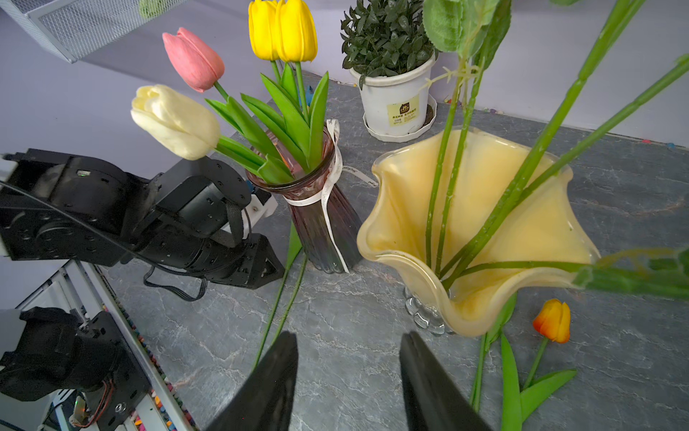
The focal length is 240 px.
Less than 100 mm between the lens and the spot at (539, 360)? No
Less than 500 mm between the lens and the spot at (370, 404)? Yes
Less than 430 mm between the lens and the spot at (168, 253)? Yes
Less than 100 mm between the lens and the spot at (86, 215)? No
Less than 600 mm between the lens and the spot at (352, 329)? Yes
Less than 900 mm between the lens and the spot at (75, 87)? Yes
